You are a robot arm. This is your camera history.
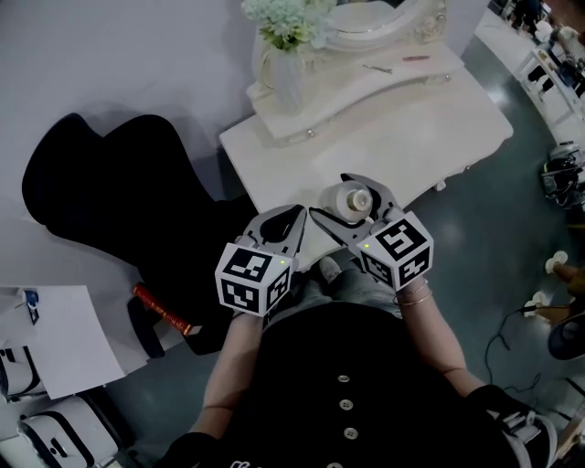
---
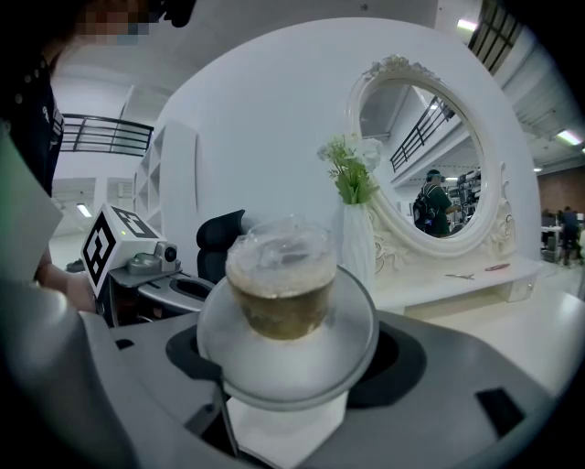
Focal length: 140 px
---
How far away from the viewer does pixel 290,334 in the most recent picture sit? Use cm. 7.2cm
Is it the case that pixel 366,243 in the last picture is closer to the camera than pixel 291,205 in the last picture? yes
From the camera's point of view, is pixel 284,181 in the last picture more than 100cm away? no
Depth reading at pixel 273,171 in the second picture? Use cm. 55.0cm
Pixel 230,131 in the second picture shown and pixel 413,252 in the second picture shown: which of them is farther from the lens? pixel 230,131 in the second picture shown
